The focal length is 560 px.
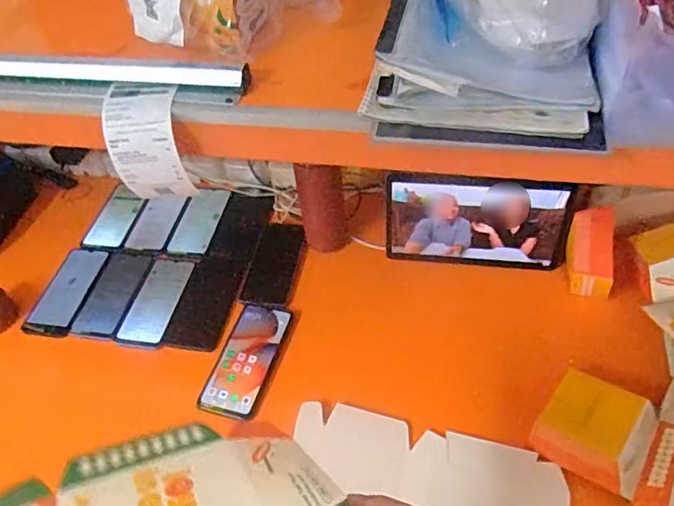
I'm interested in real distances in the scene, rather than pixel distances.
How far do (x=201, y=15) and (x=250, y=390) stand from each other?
45.1 cm

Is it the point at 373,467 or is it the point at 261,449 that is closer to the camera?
the point at 261,449

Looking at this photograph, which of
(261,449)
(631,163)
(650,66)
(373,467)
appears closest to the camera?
(261,449)

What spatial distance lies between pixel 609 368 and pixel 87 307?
0.73 metres

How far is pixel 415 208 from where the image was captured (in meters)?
0.78

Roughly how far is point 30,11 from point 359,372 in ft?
2.50

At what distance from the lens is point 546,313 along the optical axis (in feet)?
2.59

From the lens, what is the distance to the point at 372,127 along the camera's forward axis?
541 millimetres

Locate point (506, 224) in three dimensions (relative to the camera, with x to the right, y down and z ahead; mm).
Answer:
(234, -40, 773)

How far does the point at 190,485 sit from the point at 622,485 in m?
0.47

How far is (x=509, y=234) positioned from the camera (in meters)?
0.78

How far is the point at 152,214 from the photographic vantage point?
3.087ft

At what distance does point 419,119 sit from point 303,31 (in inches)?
7.95

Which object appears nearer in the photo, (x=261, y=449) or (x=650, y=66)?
(x=261, y=449)

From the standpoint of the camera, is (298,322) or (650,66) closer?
(650,66)

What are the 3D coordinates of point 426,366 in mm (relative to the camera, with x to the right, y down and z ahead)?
(117, 149, 737)

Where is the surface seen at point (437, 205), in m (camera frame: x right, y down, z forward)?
(0.137, -0.065, 0.763)

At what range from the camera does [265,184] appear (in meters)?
0.96

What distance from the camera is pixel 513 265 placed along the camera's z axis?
83.6cm

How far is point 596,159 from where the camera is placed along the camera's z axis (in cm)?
51.4

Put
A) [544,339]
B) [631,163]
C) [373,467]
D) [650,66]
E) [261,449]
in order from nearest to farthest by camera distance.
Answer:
[261,449] → [650,66] → [631,163] → [373,467] → [544,339]

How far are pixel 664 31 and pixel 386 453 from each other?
509 mm

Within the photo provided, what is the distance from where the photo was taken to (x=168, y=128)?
58.4 centimetres
